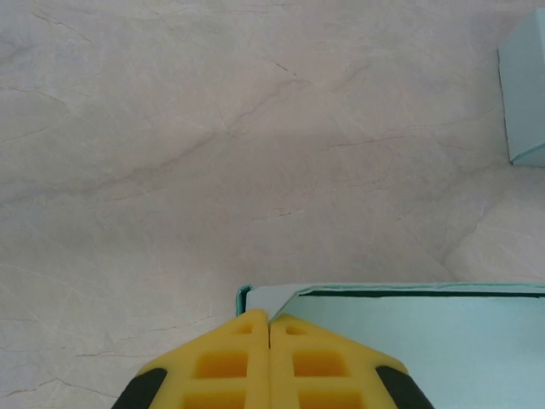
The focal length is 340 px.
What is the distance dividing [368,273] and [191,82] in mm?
188

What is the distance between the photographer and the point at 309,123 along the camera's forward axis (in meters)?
0.247

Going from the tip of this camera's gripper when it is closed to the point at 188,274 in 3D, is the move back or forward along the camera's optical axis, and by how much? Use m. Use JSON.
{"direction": "forward", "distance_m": 0.125}

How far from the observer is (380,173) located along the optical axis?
0.242 metres

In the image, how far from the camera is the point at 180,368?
6.3 cm

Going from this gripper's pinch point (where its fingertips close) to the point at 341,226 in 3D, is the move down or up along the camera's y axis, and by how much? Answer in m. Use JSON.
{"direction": "up", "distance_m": 0.021}

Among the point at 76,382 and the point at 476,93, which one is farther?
the point at 476,93

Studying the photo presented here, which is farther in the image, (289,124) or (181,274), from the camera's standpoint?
(289,124)

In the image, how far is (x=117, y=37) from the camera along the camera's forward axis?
254 millimetres

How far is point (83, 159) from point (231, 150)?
102 mm

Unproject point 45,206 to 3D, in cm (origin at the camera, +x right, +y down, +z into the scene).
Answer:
(-14.9, 0.1, 22.2)

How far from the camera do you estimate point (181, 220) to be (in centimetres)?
22.6

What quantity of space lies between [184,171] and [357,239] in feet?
0.421

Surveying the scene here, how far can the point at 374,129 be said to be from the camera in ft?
0.818

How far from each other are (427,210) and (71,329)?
24.9 cm

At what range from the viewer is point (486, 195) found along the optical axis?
243 millimetres

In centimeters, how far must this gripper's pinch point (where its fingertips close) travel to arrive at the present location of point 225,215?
14.1

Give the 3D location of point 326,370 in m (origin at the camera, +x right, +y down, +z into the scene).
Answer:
(0.013, 0.036, 0.072)

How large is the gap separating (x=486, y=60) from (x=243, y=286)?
0.264 metres

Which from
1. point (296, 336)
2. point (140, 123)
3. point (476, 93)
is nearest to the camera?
point (296, 336)

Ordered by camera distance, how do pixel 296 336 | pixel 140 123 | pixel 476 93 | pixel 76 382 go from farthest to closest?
pixel 476 93 > pixel 140 123 > pixel 76 382 > pixel 296 336

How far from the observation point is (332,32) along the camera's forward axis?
0.267 metres

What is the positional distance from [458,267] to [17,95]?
1.100 ft

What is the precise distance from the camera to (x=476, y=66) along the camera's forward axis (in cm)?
26.8

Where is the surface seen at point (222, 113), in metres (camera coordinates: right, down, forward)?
(-0.033, -0.067, 0.245)

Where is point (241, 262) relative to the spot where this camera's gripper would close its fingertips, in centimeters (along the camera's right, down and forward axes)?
(-1.8, 0.2, 12.9)
